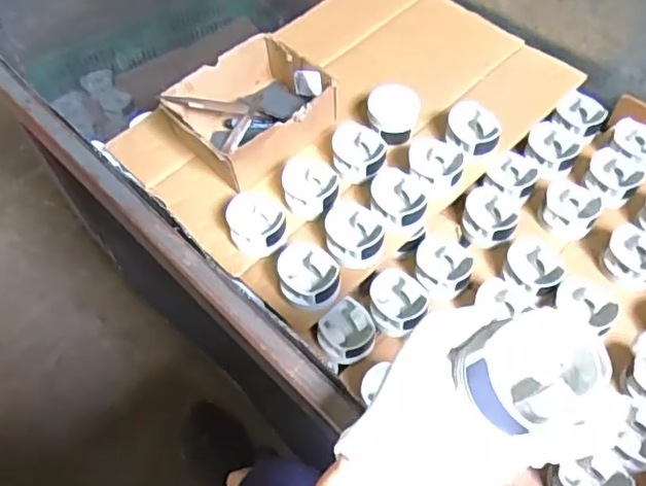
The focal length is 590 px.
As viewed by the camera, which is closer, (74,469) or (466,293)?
(466,293)

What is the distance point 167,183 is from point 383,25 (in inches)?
18.40

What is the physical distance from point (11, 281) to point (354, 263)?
0.821 meters

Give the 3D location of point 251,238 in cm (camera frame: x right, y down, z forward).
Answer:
(-9.4, -0.6, 78.4)

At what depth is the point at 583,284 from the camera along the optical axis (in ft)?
2.551

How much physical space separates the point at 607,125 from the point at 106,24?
785 millimetres

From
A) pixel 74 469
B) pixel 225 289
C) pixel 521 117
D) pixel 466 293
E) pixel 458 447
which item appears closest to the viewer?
pixel 458 447

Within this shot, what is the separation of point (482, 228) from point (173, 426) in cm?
64.7

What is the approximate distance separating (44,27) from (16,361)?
25.14 inches

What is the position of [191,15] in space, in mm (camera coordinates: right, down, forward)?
(-218, -377, 988)

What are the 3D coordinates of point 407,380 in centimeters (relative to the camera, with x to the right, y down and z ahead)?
(5.1, 8.2, 35.5)

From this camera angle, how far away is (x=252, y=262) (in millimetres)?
795

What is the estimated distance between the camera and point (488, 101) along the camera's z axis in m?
0.920

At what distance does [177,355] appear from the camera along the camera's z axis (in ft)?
3.717

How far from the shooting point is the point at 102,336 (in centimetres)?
115.5

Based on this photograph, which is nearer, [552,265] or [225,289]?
[225,289]

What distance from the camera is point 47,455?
1042 millimetres

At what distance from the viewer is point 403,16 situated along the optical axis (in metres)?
1.038

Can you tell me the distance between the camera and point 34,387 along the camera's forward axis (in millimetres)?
1099

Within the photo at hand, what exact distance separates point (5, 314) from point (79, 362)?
0.193m

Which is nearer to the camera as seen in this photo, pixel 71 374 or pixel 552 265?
pixel 552 265

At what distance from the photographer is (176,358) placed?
1.131 m

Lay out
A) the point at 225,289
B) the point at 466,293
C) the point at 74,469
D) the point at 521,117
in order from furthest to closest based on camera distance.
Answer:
the point at 74,469, the point at 521,117, the point at 466,293, the point at 225,289
